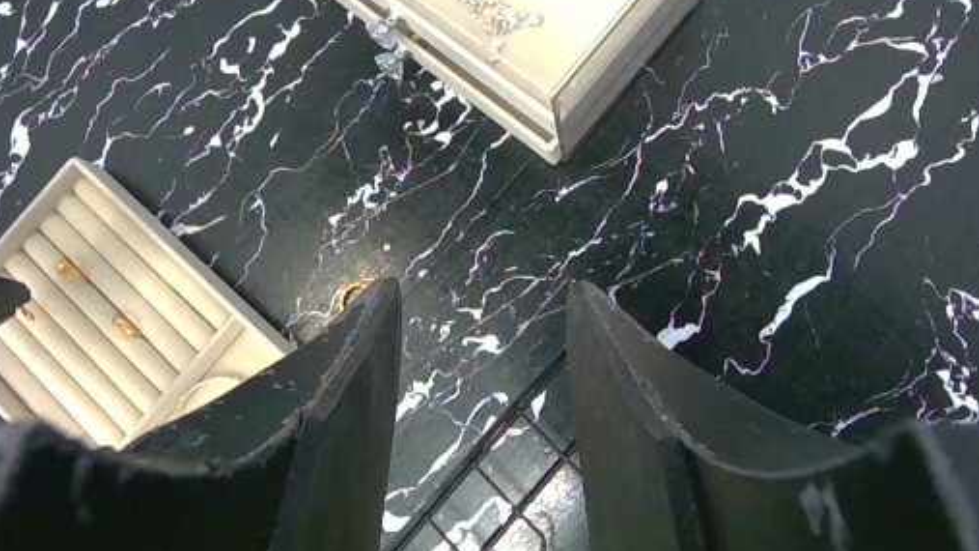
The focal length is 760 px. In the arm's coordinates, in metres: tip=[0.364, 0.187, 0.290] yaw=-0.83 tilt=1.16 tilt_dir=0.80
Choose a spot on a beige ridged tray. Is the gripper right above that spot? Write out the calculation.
Beige ridged tray: at (132, 335)
Spot straight below the gripper: (557, 376)
Error right in the picture ≈ -0.247 m
Error up in the picture ≈ 0.025 m
Picture right, in the arm's axes = (cos(yaw), sin(yaw)) = (cos(-0.83), sin(-0.83)) = (0.675, -0.738)
Picture up, in the arm's axes = (-sin(yaw), cos(yaw)) = (0.738, 0.675)
Move = error right × picture right + error up × picture up = -0.247 × (0.675, -0.738) + 0.025 × (0.738, 0.675) = (-0.148, 0.199) m
Goal = tip + move = (0.364, 0.187) + (-0.148, 0.199) = (0.216, 0.386) m
Distance to move = √((-0.148)² + 0.199²) = 0.248 m
Lined up (within 0.02 m)? 0.248 ≥ 0.02, so no
